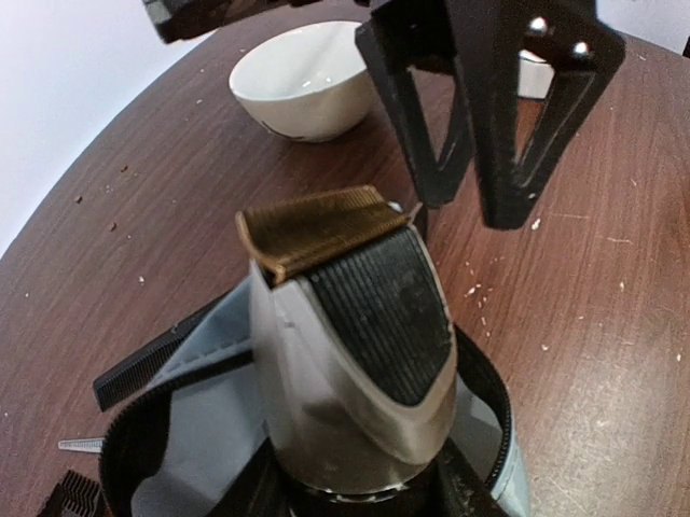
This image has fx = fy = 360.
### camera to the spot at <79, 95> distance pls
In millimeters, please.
359 mm.

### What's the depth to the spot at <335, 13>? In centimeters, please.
41.0 cm.

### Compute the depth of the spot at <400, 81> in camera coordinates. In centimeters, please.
12.6 cm.

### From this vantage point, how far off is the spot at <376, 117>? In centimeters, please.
27.3 cm.

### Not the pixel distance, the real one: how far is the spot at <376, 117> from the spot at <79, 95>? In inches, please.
16.6 in.

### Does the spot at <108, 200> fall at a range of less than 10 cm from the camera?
Nope.

